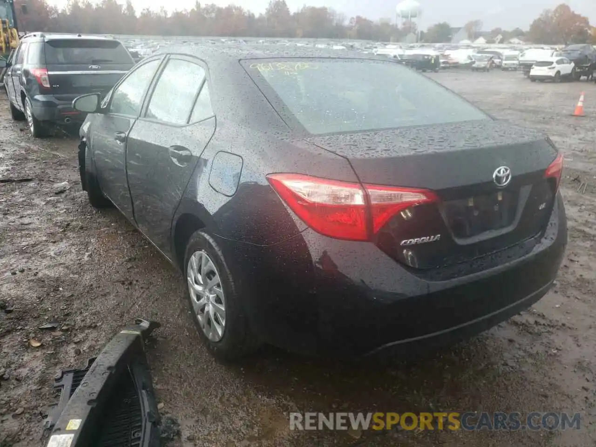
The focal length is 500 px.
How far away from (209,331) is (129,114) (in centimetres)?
187

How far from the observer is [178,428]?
2316 mm

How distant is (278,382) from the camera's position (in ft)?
8.59

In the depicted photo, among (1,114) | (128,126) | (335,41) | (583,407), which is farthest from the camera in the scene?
(335,41)

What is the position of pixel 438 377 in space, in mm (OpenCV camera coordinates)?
(756, 832, 2674)

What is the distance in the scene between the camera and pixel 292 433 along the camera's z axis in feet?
7.54

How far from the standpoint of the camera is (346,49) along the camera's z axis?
3.56 metres

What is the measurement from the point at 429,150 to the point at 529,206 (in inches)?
24.8

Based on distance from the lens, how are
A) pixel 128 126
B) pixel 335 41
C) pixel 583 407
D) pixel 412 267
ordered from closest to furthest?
pixel 412 267 < pixel 583 407 < pixel 128 126 < pixel 335 41

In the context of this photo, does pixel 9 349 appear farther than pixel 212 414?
Yes

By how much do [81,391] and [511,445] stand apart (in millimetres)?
1972

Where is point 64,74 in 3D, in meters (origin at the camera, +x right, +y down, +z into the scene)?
(-3.78, -2.40, 8.02)

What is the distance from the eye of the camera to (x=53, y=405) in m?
2.43

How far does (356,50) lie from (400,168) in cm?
203

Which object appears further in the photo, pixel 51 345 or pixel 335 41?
pixel 335 41

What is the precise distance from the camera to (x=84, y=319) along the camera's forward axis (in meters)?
3.16

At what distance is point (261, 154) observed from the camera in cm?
224

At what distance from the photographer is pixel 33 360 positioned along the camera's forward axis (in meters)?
2.76

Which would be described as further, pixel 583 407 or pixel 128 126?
pixel 128 126

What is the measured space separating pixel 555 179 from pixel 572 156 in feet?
21.4

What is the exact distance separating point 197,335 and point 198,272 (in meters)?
0.49

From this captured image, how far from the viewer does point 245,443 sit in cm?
224

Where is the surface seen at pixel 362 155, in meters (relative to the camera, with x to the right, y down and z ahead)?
(0.27, -0.28, 2.06)
